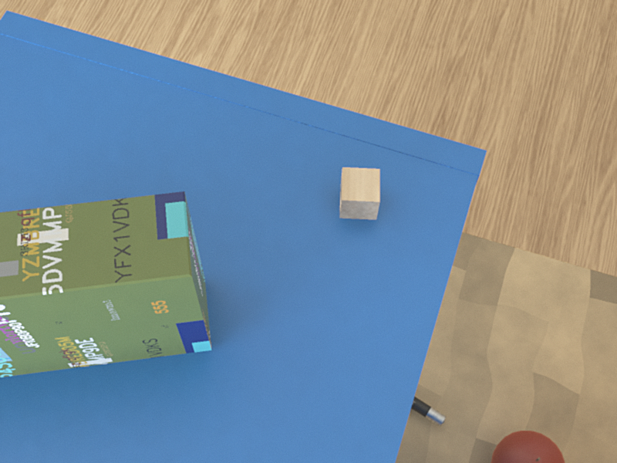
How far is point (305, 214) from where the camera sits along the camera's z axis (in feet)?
1.399

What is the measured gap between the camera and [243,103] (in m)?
0.456

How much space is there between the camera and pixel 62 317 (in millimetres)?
332

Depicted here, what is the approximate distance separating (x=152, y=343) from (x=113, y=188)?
9.8 centimetres

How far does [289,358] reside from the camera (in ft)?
1.284

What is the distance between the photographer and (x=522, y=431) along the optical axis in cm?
92.6

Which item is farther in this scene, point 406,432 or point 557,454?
point 406,432

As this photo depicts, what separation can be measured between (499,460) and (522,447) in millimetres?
30

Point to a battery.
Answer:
[428, 411]

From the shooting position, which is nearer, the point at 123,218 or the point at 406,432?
the point at 123,218

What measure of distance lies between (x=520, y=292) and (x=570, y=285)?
0.066 metres

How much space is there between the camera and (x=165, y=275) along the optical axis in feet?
1.031

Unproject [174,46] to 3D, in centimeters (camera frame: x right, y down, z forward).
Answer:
(-32.4, -44.8, 201.0)

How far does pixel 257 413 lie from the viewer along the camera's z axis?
379mm

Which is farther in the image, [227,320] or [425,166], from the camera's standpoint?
[425,166]

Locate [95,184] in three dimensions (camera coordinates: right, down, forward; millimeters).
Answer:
(-111, -25, 432)

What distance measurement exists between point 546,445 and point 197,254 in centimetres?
66.0

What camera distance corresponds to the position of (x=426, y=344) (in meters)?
0.396
